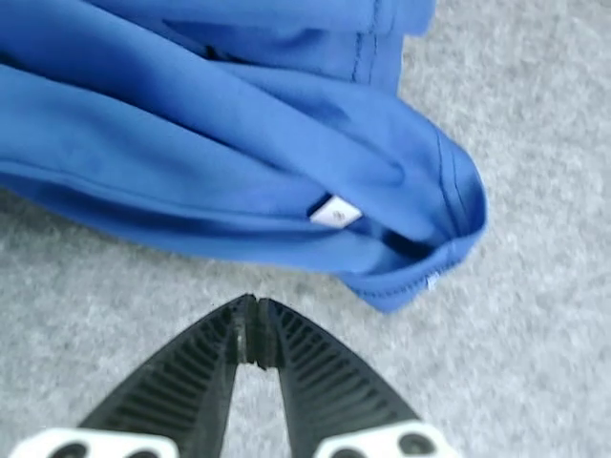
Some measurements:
From the viewpoint of this photo, pixel (399, 326) is 181 mm away.
The vector from pixel (459, 388) to pixel (560, 62) has a length of 156 mm.
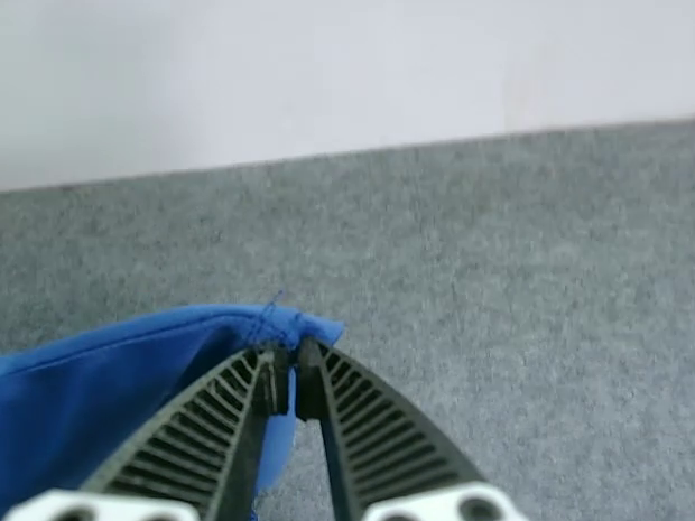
From the viewpoint of this photo, pixel (287, 168) is 522 mm away.
The vector from pixel (91, 321) to pixel (487, 235) has a length of 354 mm.
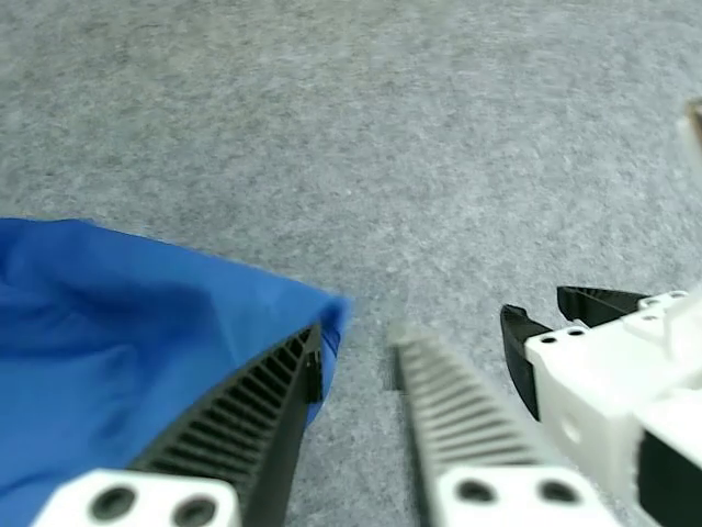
From the viewpoint of this photo, pixel (182, 234) is 276 mm away.
The vector from pixel (58, 63) to pixel (568, 114) has a length of 313 mm.
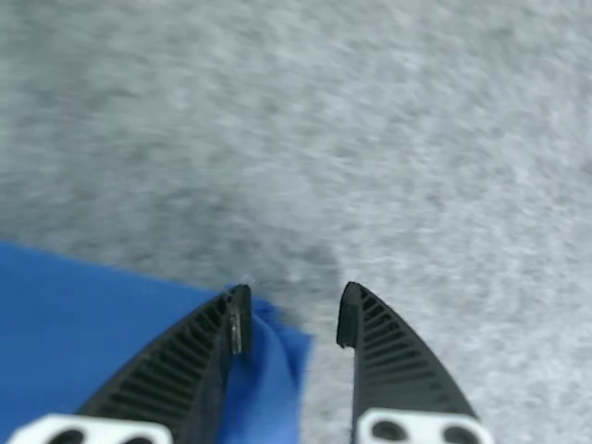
From the viewpoint of this photo, pixel (24, 126) is 133 mm away.
The vector from pixel (92, 302) to pixel (186, 387) has a length of 52 mm.
